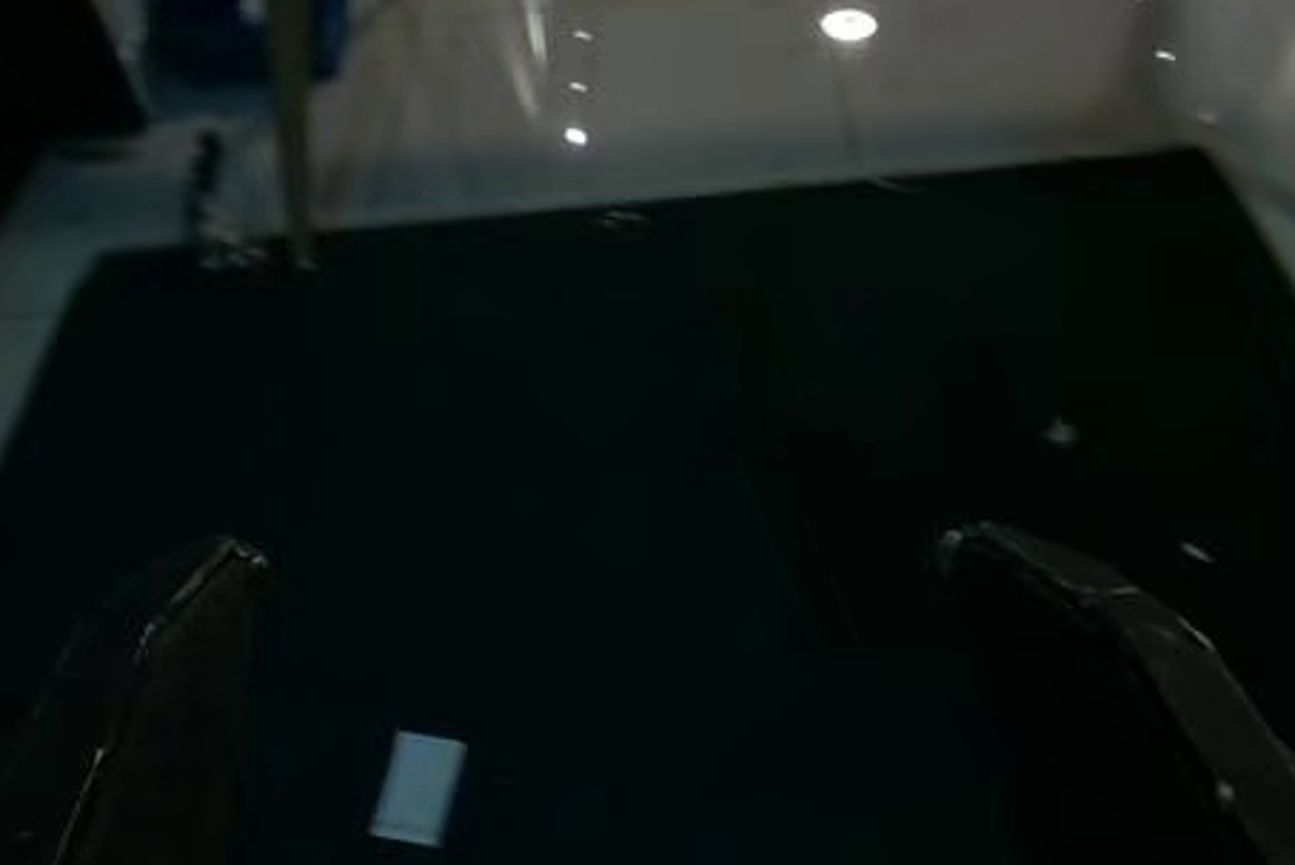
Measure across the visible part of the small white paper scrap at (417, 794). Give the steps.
Real span ~ 7.8 cm
Edge pixels: (405, 841), (432, 739)
Apparent span = sqrt((432 - 405)**2 + (841 - 739)**2) = 106 px
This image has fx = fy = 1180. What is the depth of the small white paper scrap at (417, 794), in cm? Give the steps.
Distance = focal length * real span / apparent span = 1180 * 7.8 / 106 = 86.8 cm
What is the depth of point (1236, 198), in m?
1.150
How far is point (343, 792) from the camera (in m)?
0.910
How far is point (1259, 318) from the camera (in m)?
1.048
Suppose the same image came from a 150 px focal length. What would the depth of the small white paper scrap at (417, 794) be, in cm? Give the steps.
Distance = focal length * real span / apparent span = 150 * 7.8 / 106 = 11.0 cm
